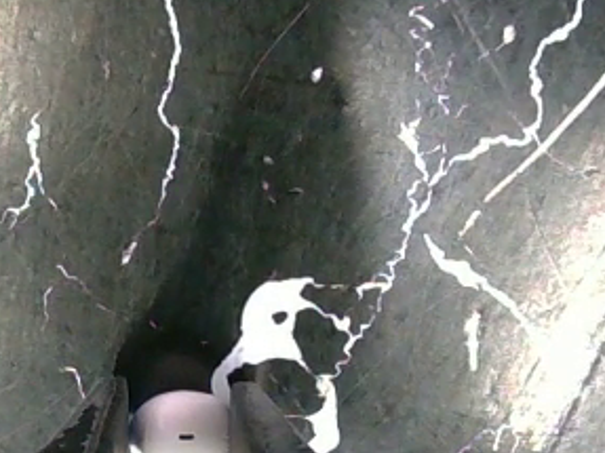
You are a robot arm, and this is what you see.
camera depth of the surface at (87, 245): 13.9 cm.
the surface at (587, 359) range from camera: 15.3 cm.
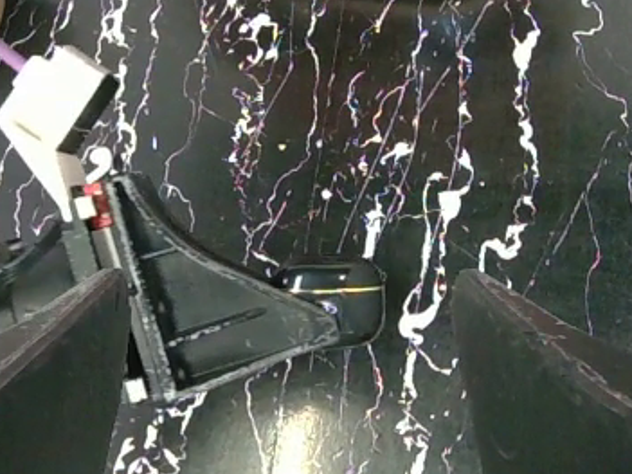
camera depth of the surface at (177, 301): 31.1 cm.
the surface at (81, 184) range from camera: 30.3 cm.
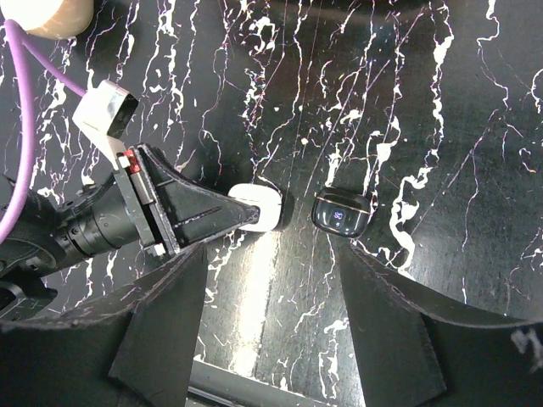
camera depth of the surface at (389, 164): 32.0 cm.
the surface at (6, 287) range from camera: 26.3 cm.
